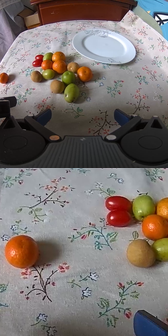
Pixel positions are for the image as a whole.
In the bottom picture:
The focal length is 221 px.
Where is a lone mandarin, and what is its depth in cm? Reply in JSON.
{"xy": [21, 251], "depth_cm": 19.5}
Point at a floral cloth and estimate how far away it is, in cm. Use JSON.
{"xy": [50, 179], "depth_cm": 28.6}
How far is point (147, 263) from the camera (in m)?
0.200
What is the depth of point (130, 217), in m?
0.234
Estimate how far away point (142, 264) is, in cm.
20.1
